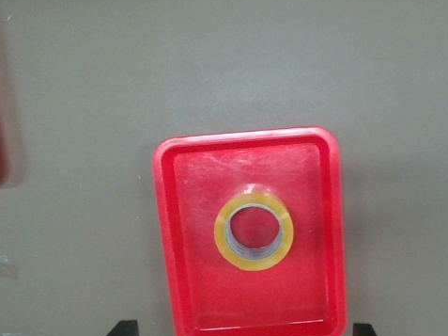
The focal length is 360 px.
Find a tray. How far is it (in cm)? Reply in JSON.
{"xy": [172, 255], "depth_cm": 53.7}
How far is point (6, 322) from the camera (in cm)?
58.3
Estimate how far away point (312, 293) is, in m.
0.582
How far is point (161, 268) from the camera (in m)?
0.572
